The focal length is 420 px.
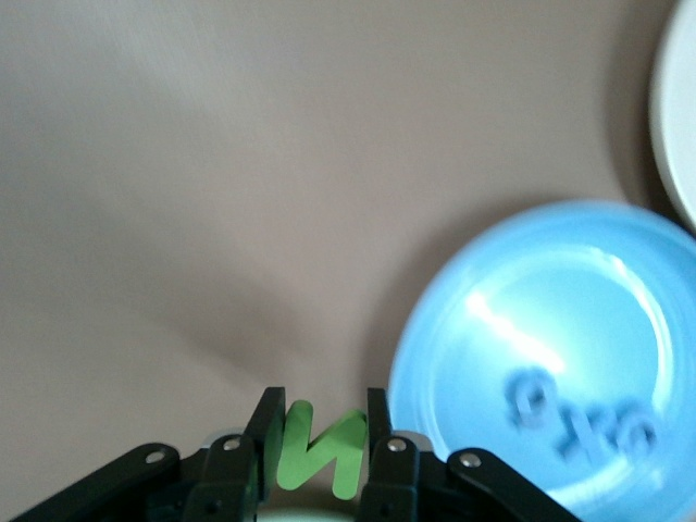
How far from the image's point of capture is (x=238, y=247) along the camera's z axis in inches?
8.19

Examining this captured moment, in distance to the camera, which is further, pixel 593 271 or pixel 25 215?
pixel 593 271

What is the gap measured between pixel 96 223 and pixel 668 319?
0.992 feet

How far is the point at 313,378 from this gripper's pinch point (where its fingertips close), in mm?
58

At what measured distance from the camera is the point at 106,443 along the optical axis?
21.4 cm

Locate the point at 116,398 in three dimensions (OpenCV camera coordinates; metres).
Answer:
(-0.119, 0.067, 0.211)

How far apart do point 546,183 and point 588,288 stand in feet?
0.201

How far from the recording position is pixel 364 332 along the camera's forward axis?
221mm

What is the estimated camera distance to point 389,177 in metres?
0.211

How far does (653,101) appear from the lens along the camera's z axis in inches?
8.28

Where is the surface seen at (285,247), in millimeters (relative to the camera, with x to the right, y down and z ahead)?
(-33, -9, 211)

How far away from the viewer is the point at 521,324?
22.5 centimetres

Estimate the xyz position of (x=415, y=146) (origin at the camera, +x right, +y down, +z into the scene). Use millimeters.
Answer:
(32, -60, 211)

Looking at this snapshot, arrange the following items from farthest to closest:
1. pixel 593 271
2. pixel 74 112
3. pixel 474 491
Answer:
pixel 593 271 → pixel 74 112 → pixel 474 491

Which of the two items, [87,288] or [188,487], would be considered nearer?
[188,487]

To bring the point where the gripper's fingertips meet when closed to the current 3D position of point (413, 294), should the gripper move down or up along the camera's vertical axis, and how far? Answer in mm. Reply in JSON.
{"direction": "up", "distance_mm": 47}

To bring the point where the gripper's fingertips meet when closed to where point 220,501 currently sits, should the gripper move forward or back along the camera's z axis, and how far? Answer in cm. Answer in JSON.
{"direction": "back", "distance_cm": 7.3}

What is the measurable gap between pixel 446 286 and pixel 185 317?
13.2cm

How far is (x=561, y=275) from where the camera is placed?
0.729 feet

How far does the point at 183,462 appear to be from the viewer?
121 mm

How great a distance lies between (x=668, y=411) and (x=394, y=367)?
16.5 cm

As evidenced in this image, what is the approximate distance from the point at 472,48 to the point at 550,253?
0.365 ft

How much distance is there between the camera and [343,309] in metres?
0.218

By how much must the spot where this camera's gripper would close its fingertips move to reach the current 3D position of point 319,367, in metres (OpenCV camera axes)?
(-0.007, -0.009, 0.056)

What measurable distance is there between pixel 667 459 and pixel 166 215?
30.8 centimetres

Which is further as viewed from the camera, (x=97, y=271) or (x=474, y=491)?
(x=97, y=271)

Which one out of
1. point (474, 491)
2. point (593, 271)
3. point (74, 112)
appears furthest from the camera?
point (593, 271)
